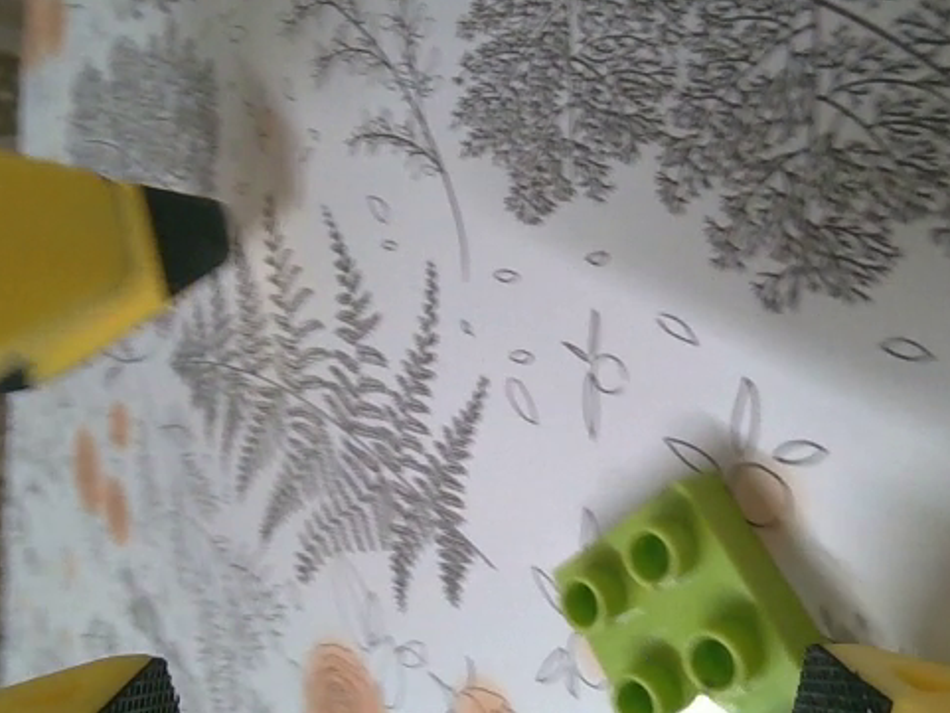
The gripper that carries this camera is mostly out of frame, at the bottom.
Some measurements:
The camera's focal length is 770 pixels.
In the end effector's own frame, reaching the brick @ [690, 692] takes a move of 3.0cm right, 1.4cm down and 1.3cm forward.
